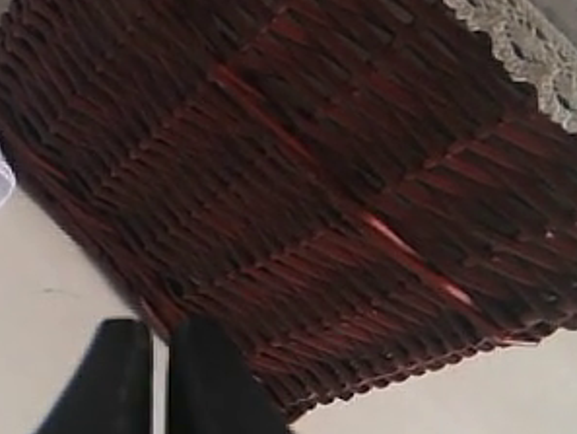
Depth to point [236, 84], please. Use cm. I'd say 41.0 cm.
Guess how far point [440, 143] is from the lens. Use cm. Maybe 37.6 cm.
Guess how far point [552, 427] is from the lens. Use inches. Close to 28.7 in.
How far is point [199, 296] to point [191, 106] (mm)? ~142 mm
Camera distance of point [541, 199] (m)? It's 0.372 m away.
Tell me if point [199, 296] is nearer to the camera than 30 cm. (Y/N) N
